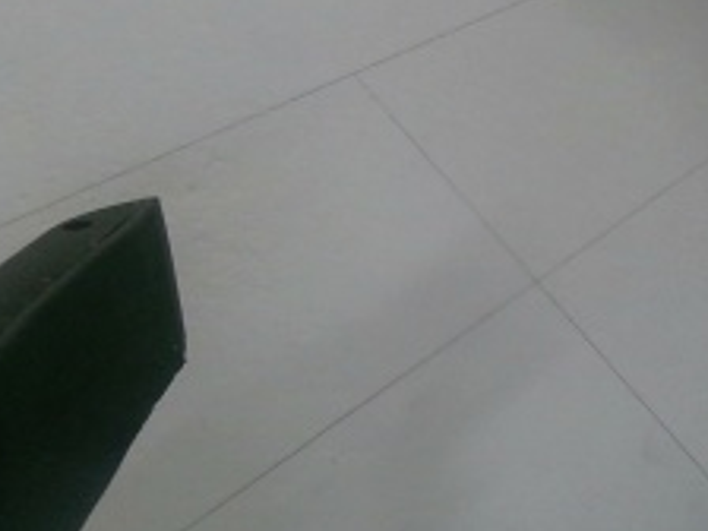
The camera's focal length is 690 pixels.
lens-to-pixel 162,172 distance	0.21 m
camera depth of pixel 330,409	0.18 m
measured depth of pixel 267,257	0.20 m
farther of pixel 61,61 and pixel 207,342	pixel 61,61
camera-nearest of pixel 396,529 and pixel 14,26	pixel 396,529
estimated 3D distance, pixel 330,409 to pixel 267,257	0.05 m
